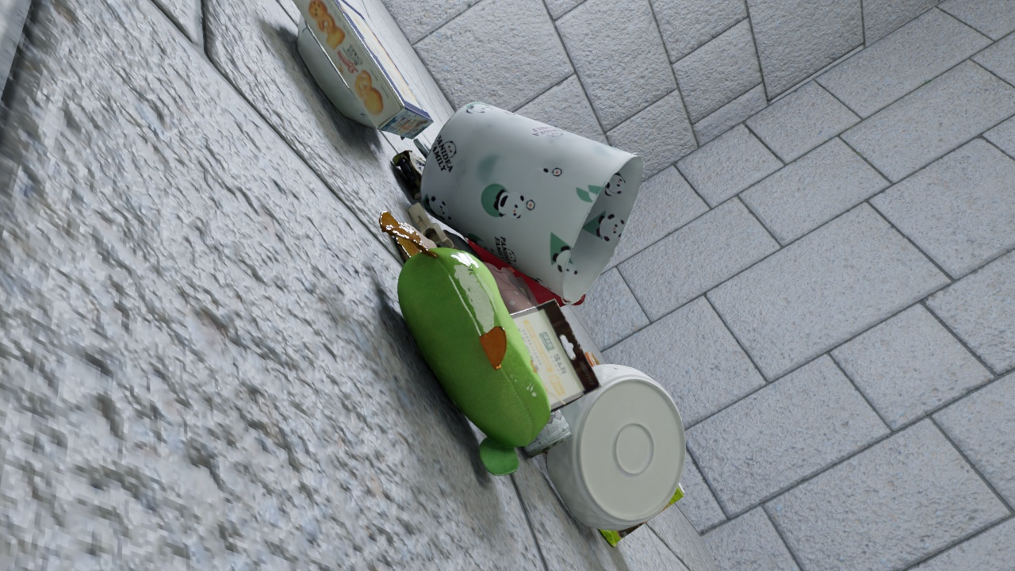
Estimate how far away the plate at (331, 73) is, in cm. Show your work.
Endpoints: (298, 20), (369, 127)
Physical span: about 17.4 cm
Apparent span = sqrt((369 - 298)^2 + (127 - 20)^2) = 128 px
Focal length: about 730 px
Depth = focal length * physical span / apparent span = 730 * 17.4 / 128 = 99.2 cm
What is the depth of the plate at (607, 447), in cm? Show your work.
Endpoints: (615, 364), (615, 531)
Physical span: about 20.5 cm
Apparent span = 531 - 364 = 167 px
Depth = focal length * physical span / apparent span = 730 * 20.5 / 167 = 89.6 cm
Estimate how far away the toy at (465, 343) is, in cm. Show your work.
Endpoints: (386, 211), (511, 473)
Physical span: about 25.8 cm
Apparent span = sqrt((511 - 386)^2 + (473 - 211)^2) = 290 px
Depth = focal length * physical span / apparent span = 730 * 25.8 / 290 = 64.9 cm
